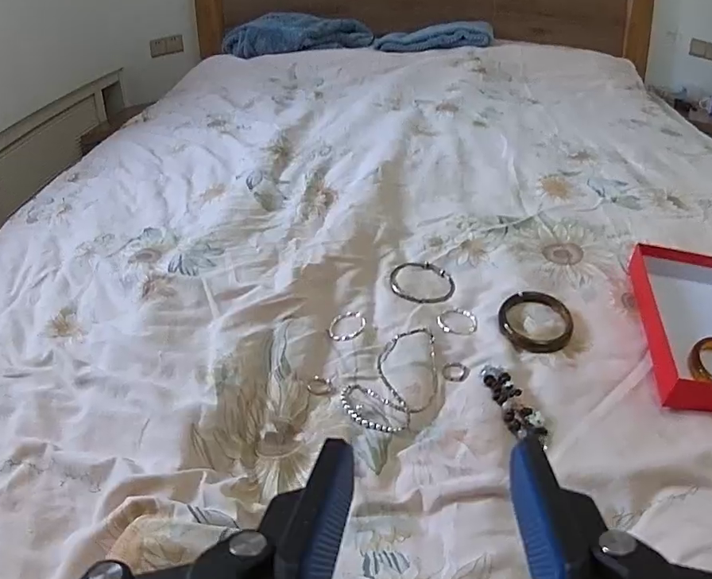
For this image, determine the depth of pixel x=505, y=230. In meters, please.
0.589 m
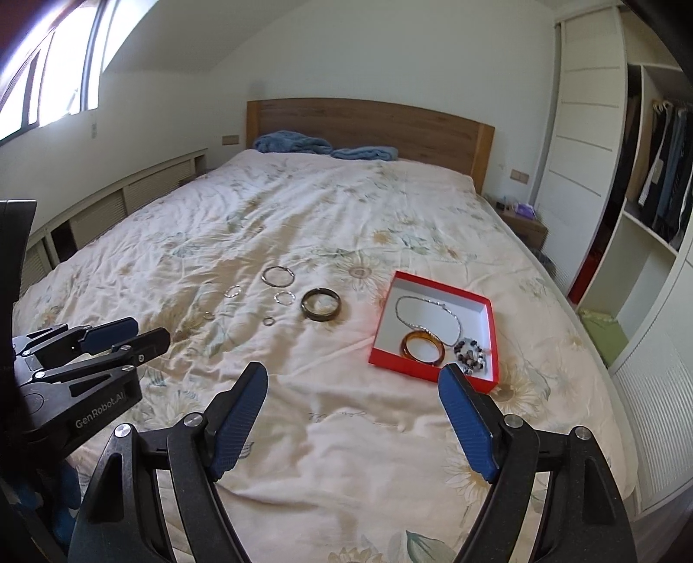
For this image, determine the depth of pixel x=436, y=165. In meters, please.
1.707 m
